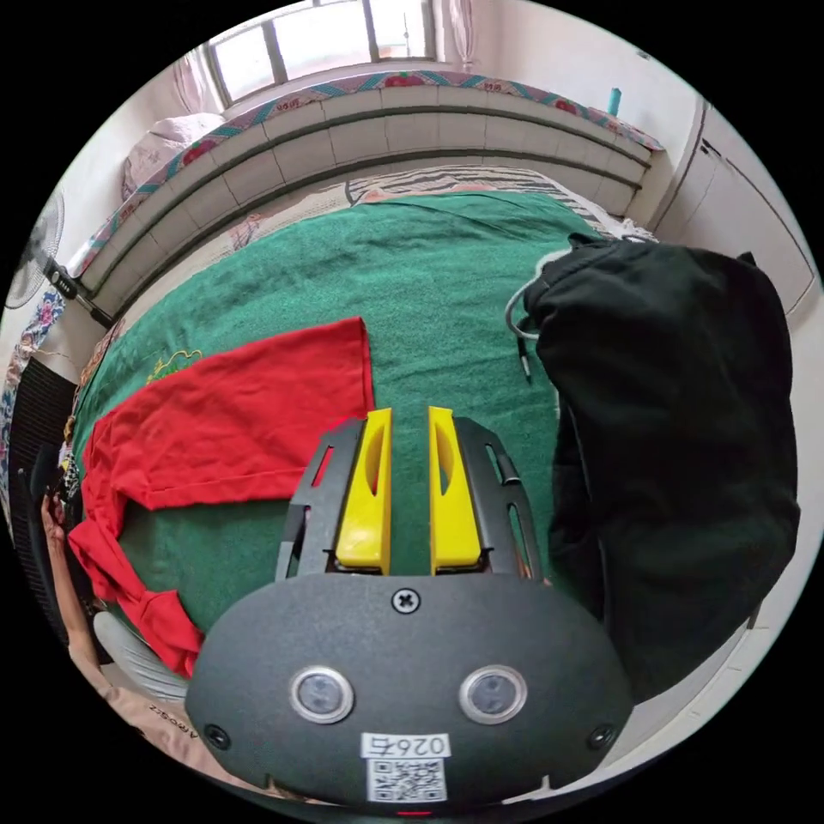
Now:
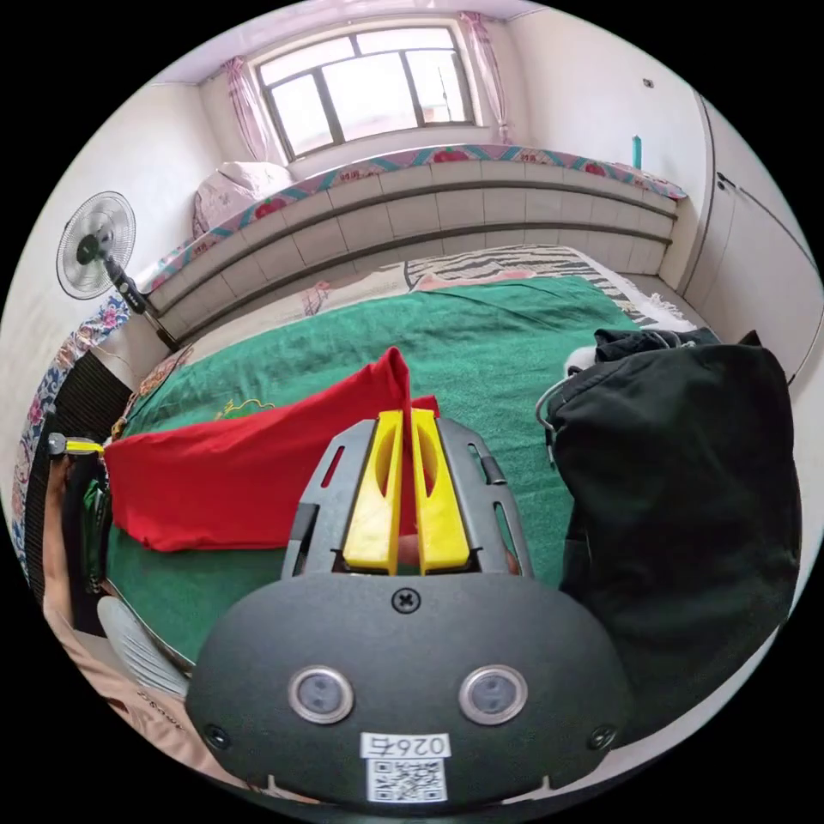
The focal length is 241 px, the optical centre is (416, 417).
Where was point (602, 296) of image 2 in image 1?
[572, 213]
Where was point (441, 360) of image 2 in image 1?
[388, 270]
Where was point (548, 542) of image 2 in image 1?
[532, 469]
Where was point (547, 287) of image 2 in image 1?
[509, 198]
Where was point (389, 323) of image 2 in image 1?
[325, 237]
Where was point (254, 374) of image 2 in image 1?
[179, 323]
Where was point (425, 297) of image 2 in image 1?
[368, 208]
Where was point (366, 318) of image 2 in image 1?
[299, 237]
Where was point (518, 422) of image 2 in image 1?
[484, 332]
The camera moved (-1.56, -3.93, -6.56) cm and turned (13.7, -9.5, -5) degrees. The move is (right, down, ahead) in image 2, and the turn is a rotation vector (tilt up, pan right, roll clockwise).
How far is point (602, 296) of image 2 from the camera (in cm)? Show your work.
Same point in image 1: (572, 213)
Lens distortion: too large to triangulate
Depth ≈ 48.9 cm
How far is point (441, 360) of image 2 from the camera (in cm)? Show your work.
Same point in image 1: (388, 270)
Lens distortion: too large to triangulate
Depth ≈ 47.1 cm
